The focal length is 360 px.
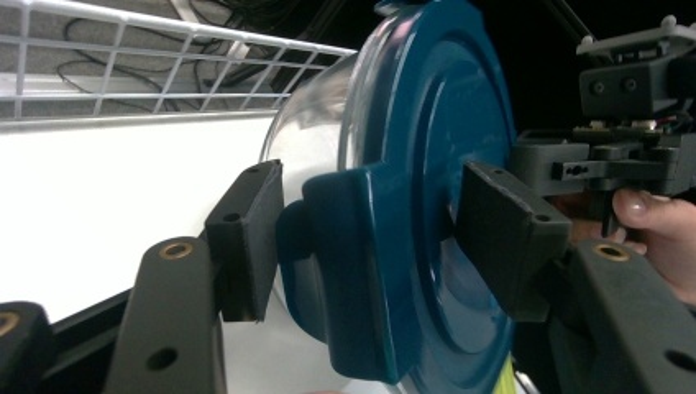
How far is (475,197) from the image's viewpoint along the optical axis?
0.10 meters

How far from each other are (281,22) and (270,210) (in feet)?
5.30

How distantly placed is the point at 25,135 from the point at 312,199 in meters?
0.13

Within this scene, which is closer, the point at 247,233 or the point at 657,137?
the point at 247,233

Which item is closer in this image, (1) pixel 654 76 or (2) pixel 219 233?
(2) pixel 219 233

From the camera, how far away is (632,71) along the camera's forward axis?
193 mm

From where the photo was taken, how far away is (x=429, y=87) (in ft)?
0.34

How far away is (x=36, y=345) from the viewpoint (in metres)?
0.06

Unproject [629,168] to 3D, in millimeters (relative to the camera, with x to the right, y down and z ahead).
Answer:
(130, -13, 163)

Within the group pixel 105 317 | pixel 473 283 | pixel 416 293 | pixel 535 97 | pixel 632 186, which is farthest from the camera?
pixel 535 97

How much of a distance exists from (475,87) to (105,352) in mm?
143

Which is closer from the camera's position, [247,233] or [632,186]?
[247,233]

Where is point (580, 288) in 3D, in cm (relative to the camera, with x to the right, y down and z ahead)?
(4.2, 1.7, 6.5)

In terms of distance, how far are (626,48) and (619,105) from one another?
0.106 ft

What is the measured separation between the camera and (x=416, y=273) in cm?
10.1

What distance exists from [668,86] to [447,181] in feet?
0.56

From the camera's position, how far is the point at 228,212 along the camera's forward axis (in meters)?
0.08

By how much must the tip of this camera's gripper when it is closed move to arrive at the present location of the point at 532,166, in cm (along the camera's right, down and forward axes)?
(7.6, -1.6, 5.3)

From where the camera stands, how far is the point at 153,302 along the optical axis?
58 millimetres

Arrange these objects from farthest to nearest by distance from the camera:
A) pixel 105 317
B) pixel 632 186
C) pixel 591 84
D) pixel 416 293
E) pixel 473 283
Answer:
1. pixel 591 84
2. pixel 632 186
3. pixel 473 283
4. pixel 416 293
5. pixel 105 317

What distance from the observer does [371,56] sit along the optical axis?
9.7 centimetres

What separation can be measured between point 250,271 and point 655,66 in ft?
0.76

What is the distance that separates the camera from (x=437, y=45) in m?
0.11

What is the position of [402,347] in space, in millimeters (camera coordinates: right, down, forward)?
(13, 36, 86)

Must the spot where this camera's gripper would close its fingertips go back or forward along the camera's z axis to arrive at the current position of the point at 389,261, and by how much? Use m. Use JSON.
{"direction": "back", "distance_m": 0.026}

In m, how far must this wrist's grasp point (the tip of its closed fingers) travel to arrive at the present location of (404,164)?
0.02

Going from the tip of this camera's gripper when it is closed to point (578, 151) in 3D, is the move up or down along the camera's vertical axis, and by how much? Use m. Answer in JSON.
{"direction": "up", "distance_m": 0.023}
